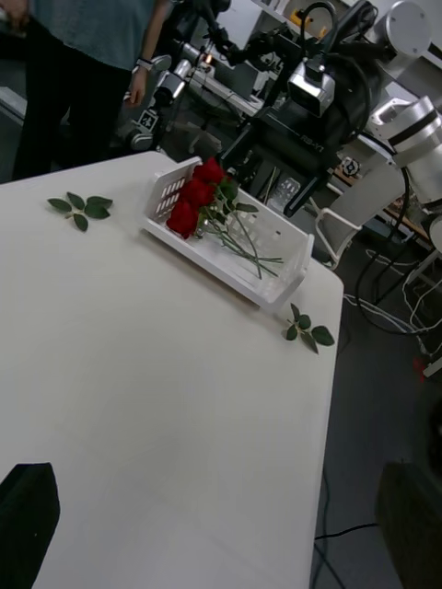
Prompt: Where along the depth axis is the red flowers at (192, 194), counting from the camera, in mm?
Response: 813 millimeters

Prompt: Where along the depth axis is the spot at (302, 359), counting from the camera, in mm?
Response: 724 millimeters

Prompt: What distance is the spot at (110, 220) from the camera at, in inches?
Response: 29.3 inches

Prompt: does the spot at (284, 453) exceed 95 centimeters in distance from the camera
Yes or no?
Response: no

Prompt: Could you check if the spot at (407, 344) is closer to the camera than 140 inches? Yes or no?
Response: yes

